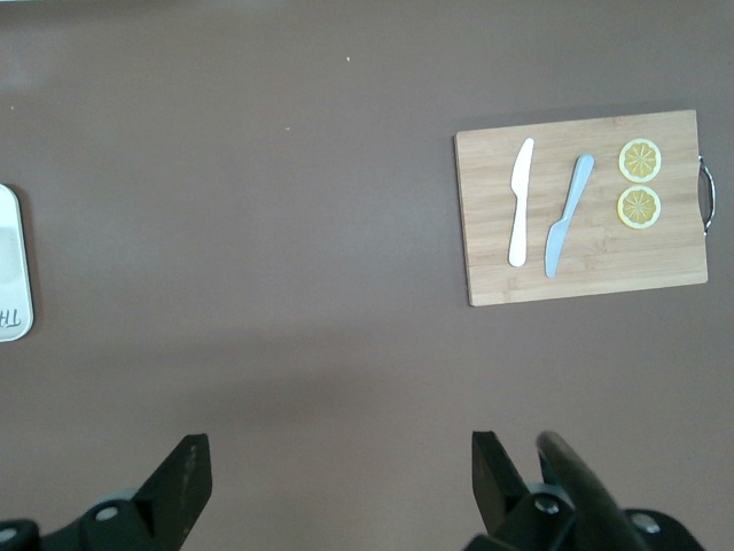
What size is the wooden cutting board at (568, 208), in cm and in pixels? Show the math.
Actual size ≈ 32.3 cm
Edges: (463, 218), (697, 197)
Size in the image = √((697 − 463)² + (218 − 197)²) = 235 px
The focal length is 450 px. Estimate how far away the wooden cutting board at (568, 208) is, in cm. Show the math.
Distance from the camera = focal length × actual size / size in the image = 450 × 32.3 / 235 = 61.9 cm
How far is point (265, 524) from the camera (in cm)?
62.3
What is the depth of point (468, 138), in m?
0.598
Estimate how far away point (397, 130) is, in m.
0.608
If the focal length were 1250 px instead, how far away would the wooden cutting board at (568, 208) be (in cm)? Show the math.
Distance from the camera = focal length × actual size / size in the image = 1250 × 32.3 / 235 = 171.8 cm
